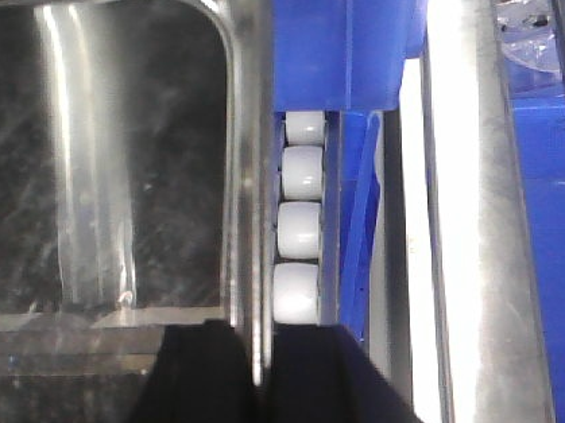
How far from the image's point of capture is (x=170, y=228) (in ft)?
0.639

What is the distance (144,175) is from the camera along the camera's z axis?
0.645ft

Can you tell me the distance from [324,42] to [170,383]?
22.1 cm

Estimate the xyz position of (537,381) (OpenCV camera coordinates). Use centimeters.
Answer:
(9.7, 6.5, 26.5)

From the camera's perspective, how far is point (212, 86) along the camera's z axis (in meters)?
0.196

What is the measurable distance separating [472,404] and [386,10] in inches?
6.17

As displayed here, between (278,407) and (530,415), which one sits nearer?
(278,407)

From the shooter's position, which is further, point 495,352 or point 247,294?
point 495,352

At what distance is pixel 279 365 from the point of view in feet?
0.338

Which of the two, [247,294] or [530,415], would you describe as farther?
[530,415]

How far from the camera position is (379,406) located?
0.306ft

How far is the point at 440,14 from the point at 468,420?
0.200 m

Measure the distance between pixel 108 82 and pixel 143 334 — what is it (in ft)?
0.251

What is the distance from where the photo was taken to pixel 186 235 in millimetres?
195

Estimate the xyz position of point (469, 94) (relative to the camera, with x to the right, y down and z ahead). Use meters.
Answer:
(0.089, -0.056, 0.325)

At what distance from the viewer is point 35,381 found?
0.196m

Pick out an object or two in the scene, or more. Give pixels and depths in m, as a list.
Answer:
- steel bar (467, 239): 0.292 m

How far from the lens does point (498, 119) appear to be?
1.035ft
